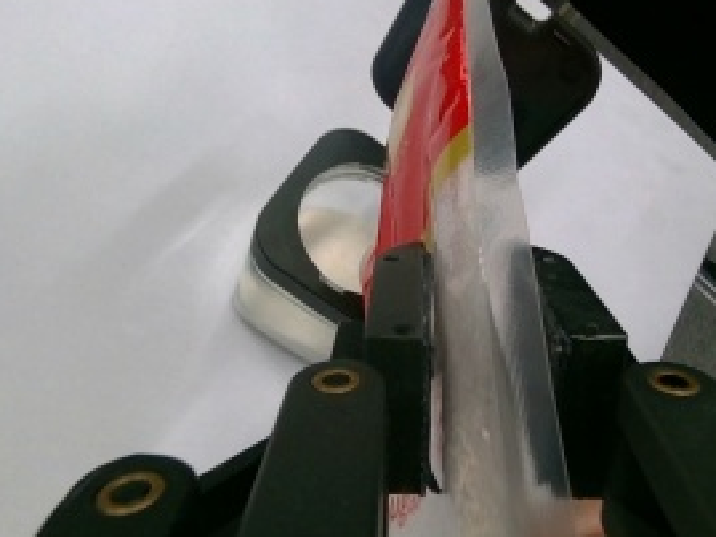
What's the z-distance of point <549, 208> from the camera, in cm?
Answer: 36.4 cm
Say the depth of point <57, 243>. Report lengths in cm.
Answer: 27.1 cm
What depth does the camera see point <541, 41> at, in cm?
Answer: 18.8 cm
